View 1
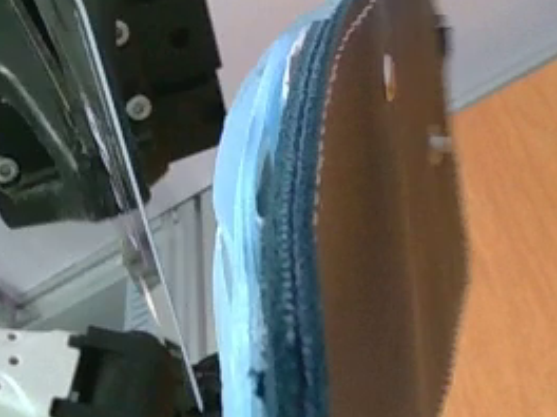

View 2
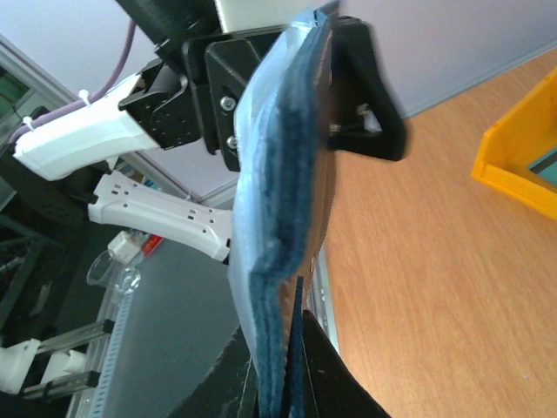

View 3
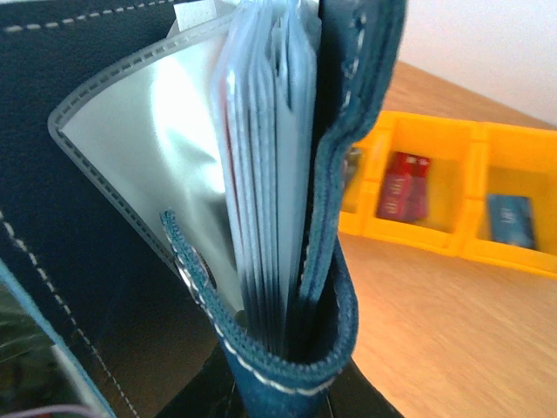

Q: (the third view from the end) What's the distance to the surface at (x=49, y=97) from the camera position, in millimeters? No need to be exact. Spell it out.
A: One hundred seventy-three millimetres.
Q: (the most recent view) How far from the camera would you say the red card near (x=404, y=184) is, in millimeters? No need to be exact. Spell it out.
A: Five hundred three millimetres.
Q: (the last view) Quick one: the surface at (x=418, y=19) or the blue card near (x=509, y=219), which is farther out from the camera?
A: The surface at (x=418, y=19).
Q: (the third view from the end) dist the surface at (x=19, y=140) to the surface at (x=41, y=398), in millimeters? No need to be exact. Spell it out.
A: Three hundred fifteen millimetres.
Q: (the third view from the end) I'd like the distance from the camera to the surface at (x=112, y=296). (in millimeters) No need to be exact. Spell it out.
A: Eight hundred fourteen millimetres.
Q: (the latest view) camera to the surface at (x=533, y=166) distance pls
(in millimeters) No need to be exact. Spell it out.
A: Four hundred sixty-six millimetres.
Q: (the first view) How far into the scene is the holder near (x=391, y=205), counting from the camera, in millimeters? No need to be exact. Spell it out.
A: One hundred twenty-four millimetres.
